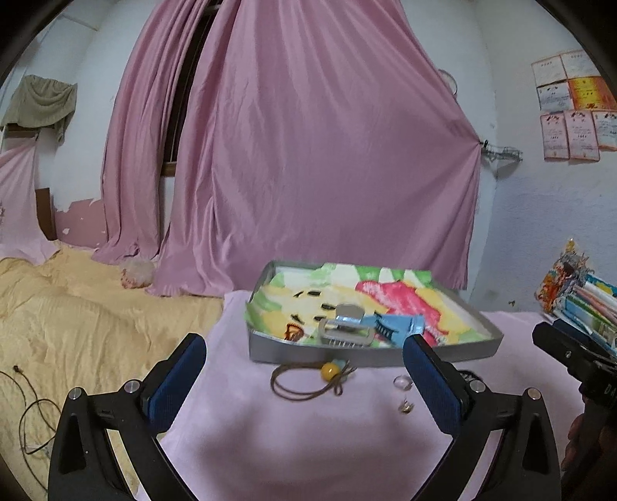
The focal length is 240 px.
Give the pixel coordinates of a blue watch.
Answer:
[397,324]

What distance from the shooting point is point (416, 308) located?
384mm

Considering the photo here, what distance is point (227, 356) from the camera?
0.22 meters

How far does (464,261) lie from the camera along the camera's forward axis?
3.703 ft

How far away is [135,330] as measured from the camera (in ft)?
1.95

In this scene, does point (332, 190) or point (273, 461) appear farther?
point (332, 190)

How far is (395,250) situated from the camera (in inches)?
42.97

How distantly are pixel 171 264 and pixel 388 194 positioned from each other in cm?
103.6

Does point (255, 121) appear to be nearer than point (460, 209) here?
Yes

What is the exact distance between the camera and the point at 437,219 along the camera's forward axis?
3.435 ft

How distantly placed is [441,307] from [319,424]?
0.34 meters

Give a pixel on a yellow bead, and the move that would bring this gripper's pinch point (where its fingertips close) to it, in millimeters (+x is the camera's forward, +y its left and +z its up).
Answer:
(331, 370), offset (70, -24, -58)

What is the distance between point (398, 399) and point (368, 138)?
1088mm

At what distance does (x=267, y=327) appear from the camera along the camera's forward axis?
0.874ft

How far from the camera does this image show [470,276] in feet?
4.13

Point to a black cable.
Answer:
(29, 409)

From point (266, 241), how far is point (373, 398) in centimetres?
87.4

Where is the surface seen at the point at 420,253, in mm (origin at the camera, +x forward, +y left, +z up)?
(1076, -571, 74)

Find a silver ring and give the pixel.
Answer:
(401, 382)

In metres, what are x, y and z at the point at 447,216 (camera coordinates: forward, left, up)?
(1.035, -0.725, 0.265)

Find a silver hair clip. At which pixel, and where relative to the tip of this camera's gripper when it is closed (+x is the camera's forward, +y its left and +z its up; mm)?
(345, 332), offset (115, -43, -33)

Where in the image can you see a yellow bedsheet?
(77, 308)

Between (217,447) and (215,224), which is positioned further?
(215,224)
